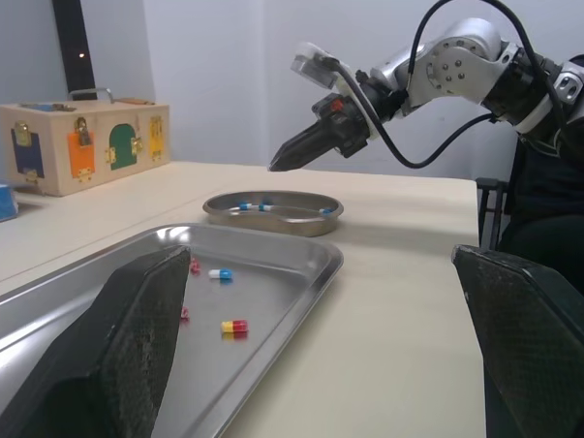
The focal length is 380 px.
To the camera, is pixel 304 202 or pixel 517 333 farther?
pixel 304 202

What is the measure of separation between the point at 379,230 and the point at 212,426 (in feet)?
1.024

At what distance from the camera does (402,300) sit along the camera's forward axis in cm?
29.4

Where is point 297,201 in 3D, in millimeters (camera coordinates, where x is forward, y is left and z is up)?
(519, -8, 24)

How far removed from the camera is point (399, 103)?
391 millimetres

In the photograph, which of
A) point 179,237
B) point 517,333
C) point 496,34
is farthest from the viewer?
point 179,237

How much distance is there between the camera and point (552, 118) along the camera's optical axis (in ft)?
1.112

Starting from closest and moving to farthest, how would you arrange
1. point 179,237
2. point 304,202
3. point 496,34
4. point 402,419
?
point 402,419 < point 496,34 < point 179,237 < point 304,202

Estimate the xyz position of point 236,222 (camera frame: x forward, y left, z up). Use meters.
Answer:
(0.445, 0.064, -0.004)

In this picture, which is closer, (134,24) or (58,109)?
(58,109)

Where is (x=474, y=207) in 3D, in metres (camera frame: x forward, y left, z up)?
(0.509, -0.243, 0.015)

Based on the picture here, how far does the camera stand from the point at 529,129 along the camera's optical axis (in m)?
0.354

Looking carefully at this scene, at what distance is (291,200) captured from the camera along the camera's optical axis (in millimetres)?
523

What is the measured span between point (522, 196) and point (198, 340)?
3.069 feet

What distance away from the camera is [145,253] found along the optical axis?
0.375m

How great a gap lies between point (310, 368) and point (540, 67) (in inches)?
12.42

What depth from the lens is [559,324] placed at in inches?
2.49

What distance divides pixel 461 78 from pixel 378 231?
17.5 cm

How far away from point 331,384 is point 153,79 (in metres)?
0.842

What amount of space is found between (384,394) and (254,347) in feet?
0.277

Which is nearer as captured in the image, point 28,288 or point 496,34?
point 28,288

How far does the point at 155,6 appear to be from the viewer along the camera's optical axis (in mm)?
834

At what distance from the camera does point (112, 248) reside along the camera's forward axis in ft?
1.156
